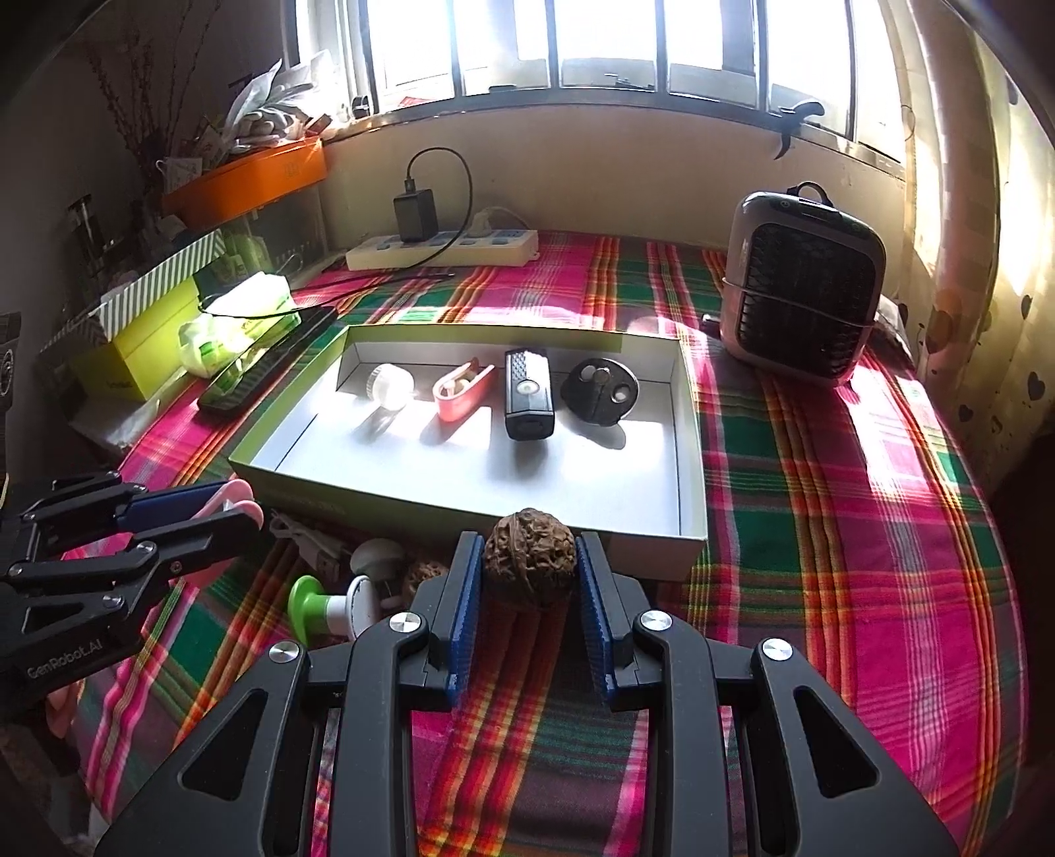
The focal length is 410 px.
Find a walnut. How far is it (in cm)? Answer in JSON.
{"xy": [529, 558], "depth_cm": 10.6}
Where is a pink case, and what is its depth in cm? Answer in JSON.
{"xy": [462, 393], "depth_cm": 23.9}
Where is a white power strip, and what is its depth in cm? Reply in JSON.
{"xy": [442, 251], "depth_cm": 44.2}
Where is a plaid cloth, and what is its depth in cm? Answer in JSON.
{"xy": [825, 475], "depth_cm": 19.6}
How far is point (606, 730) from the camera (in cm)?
12.3
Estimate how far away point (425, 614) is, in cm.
8.3
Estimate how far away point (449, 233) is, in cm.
48.3
